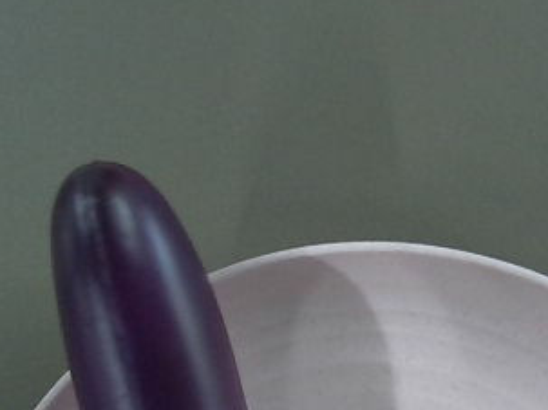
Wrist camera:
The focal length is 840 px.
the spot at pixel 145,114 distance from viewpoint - 0.28 meters
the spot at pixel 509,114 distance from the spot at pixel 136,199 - 0.12 meters
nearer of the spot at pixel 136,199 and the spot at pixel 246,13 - The spot at pixel 136,199
